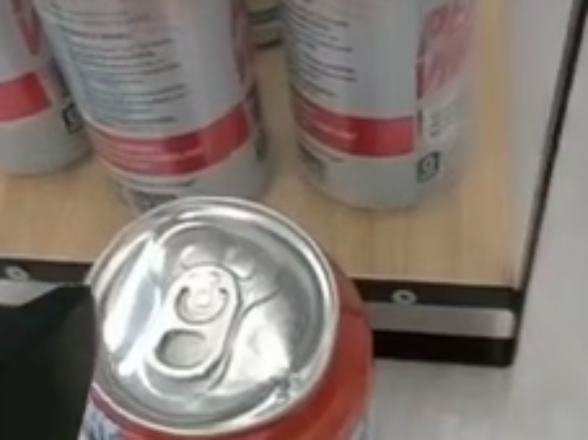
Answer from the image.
- Which one's further back, the red Fanta can at (234, 405) or the point at (493, 221)?
- The point at (493, 221)
- Which one's further back, the point at (203, 381) or the point at (249, 190)?
- The point at (249, 190)
- Which one's further back, the point at (63, 34) or the point at (270, 425)?
- The point at (63, 34)
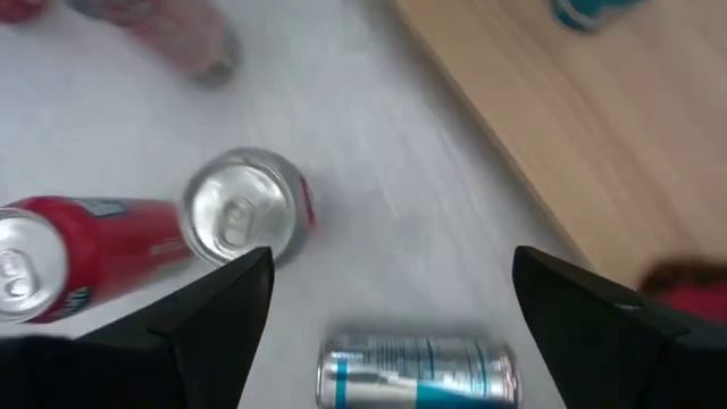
- Which one's further back, the point at (390, 181) or the blue-and-silver can at (417, 372)?
- The point at (390, 181)
- Which one's further back, the point at (352, 206) or the point at (261, 174)?
- The point at (352, 206)
- Which one's further back, the point at (544, 370) or the point at (164, 306)?
- The point at (544, 370)
